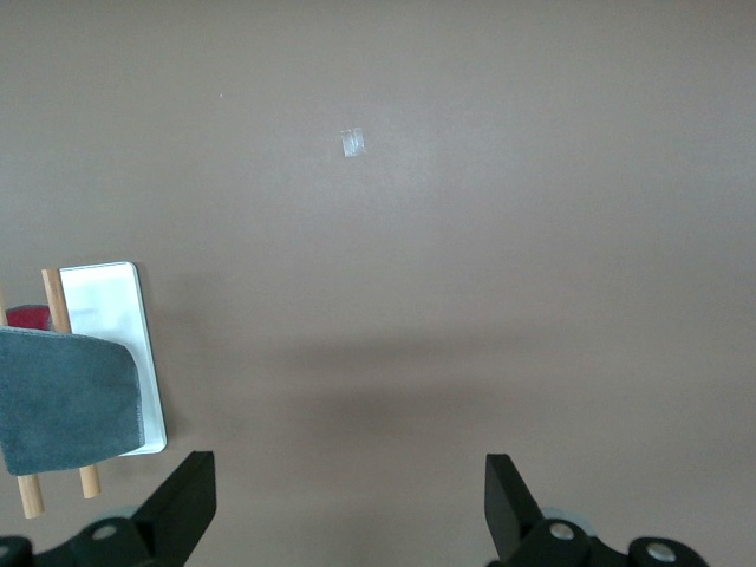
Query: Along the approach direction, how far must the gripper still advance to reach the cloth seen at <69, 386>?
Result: 0.289 m more.
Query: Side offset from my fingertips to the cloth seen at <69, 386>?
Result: My estimate is 0.306 m to the left.
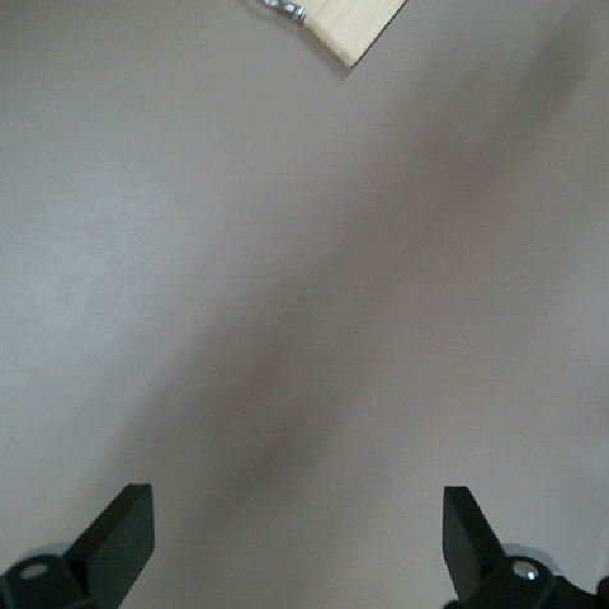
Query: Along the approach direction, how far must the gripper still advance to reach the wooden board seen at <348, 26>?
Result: 0.327 m more.
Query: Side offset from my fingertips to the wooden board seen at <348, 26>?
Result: My estimate is 0.026 m to the right.
